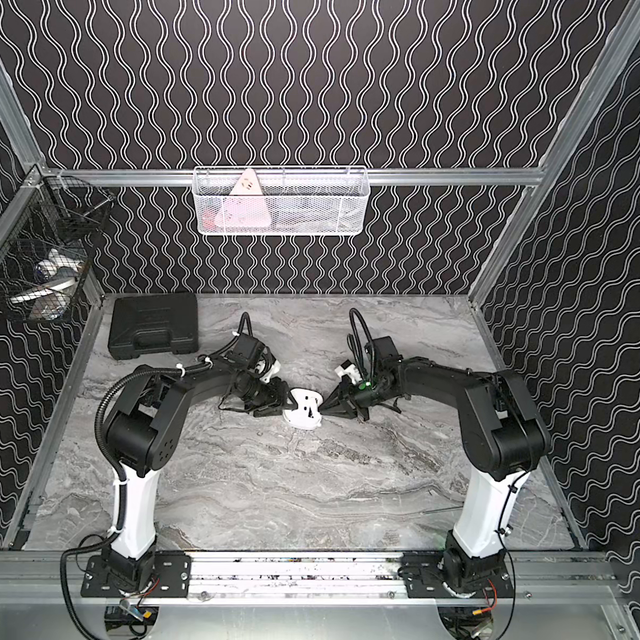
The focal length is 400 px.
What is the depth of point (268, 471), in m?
0.895
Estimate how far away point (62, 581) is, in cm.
70.0
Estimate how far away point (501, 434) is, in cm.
53.2
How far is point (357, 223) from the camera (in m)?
0.930
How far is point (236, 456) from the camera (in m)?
0.913
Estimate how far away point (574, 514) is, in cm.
88.0
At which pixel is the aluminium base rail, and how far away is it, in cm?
(301, 565), 77.8 cm
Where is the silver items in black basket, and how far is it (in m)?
(54, 276), 0.872 m
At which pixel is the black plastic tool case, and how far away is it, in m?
(151, 322), 1.094 m
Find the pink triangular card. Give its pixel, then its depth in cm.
(246, 206), 88.1 cm
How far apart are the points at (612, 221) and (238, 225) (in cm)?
74.9
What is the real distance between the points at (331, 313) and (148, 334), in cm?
53.3
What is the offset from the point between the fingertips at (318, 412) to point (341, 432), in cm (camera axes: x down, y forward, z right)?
5.1, 1.4, 5.5
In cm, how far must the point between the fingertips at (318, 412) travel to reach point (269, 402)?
13.7
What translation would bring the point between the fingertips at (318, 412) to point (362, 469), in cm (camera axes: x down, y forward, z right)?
12.0, -4.0, 9.3
